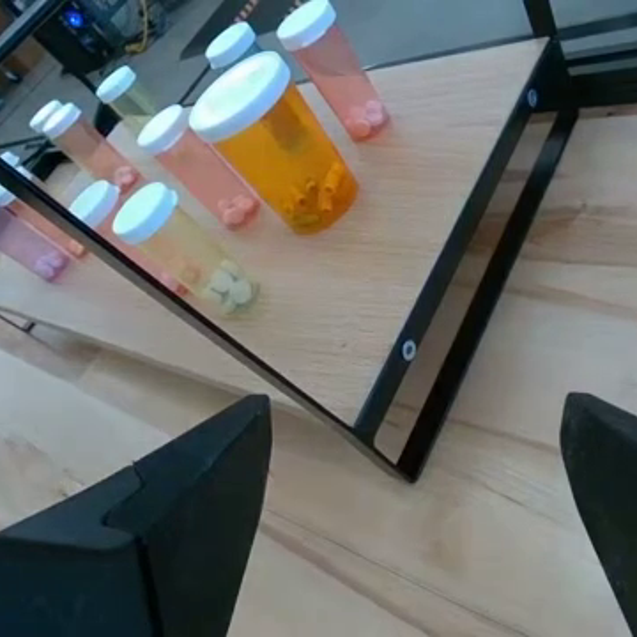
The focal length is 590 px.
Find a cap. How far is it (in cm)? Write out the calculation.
Position in the image: (243, 94)
Edge pixels: (199, 133), (282, 59)
Span in the image = √((282 - 199)² + (133 - 59)²) = 111 px
True span ≈ 3.8 cm
Depth = focal length · true span / span in the image = 590 · 3.8 / 111 = 20.2 cm
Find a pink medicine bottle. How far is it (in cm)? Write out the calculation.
Position in the image: (310, 34)
Edge pixels: (313, 83), (357, 60)
Span in the image = √((357 - 313)² + (83 - 60)²) = 50 px
True span ≈ 2.0 cm
Depth = focal length · true span / span in the image = 590 · 2.0 / 50 = 23.6 cm
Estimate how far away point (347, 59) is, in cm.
23.3
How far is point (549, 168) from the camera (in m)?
0.27
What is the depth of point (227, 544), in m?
0.08
